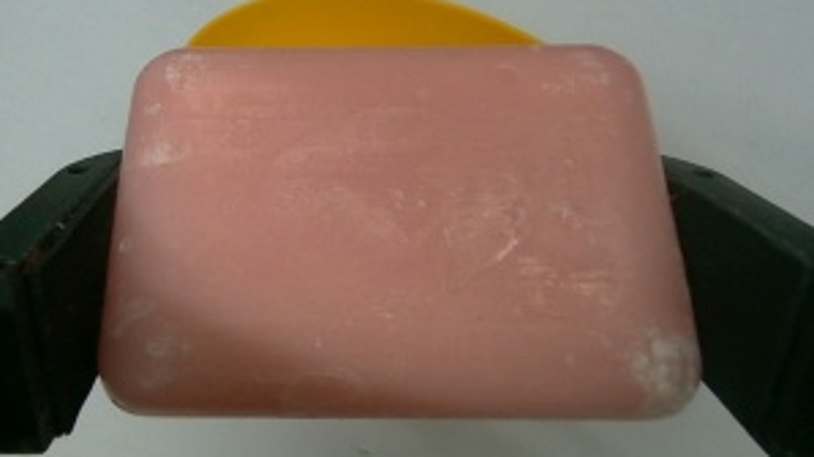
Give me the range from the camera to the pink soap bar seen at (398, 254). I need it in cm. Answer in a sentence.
The camera is separated from the pink soap bar seen at (398, 254) by 7.2 centimeters.

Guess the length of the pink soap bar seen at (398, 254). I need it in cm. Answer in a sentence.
The longest side of the pink soap bar seen at (398, 254) is approximately 7.0 centimeters.

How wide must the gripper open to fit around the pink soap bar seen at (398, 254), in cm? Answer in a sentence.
For the pink soap bar seen at (398, 254), the width is 4.7 centimeters.

